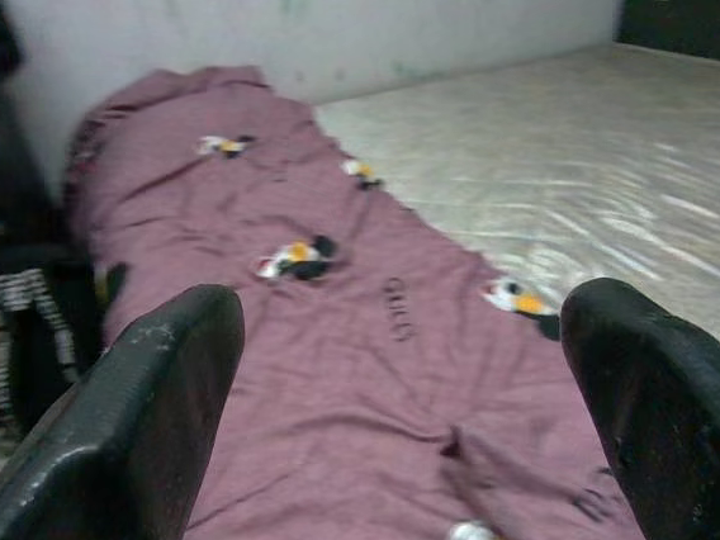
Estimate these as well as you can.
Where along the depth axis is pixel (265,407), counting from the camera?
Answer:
Around 527 mm.
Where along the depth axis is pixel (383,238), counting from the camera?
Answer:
Around 781 mm.
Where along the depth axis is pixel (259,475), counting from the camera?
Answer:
Around 460 mm.
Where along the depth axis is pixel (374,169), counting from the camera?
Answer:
Around 1066 mm.
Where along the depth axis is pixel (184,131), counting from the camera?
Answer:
Around 1116 mm.
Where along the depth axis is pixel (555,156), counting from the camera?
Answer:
Around 1051 mm.
